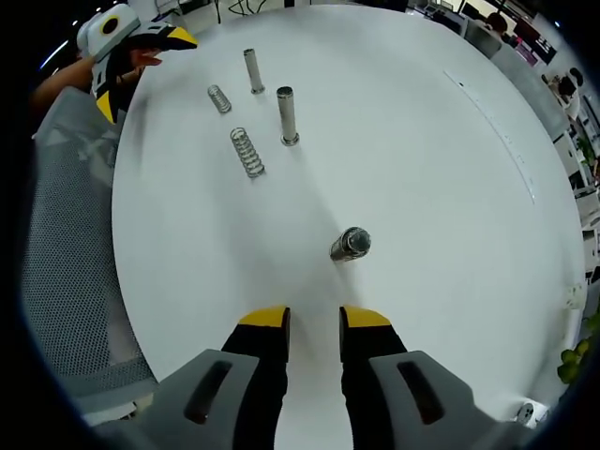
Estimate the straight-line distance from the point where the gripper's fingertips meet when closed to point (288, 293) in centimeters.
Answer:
2.3

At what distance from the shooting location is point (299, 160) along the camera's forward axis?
0.163m

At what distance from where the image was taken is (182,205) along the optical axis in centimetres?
15.3

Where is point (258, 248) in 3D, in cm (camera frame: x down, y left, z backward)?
(2.0, 3.6, -14.3)

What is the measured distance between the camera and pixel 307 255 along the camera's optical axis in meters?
0.142

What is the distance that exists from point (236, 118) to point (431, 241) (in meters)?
0.220

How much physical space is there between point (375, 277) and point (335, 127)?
13.8cm

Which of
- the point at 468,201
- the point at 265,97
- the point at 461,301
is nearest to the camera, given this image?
the point at 461,301

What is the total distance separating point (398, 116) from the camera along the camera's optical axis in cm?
18.1

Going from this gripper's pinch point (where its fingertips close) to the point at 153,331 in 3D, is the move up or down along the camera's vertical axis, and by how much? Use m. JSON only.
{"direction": "down", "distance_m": 0.040}

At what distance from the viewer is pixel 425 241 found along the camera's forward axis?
144mm

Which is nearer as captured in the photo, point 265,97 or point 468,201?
point 468,201

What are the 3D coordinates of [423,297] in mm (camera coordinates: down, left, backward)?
(61, -93, -132)

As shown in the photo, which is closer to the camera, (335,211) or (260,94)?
(335,211)

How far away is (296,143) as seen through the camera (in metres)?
0.167

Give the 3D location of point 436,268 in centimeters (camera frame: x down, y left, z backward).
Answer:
(3.9, -10.8, -13.8)

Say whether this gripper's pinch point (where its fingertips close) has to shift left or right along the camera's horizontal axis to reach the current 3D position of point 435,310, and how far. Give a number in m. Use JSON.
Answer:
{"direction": "right", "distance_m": 0.102}

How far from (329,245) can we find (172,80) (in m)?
0.366

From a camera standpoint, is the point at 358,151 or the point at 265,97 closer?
the point at 358,151

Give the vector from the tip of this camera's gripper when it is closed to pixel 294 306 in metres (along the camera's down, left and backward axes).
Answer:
(-0.002, 0.013, -0.007)

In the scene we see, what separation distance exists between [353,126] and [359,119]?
0.013 metres

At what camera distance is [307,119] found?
0.176 meters

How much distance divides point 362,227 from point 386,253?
0.028 metres

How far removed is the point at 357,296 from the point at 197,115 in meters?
0.247

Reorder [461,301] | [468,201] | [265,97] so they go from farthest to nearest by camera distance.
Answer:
1. [265,97]
2. [468,201]
3. [461,301]

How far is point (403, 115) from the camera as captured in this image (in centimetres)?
18.2

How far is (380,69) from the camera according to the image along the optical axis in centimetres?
20.8
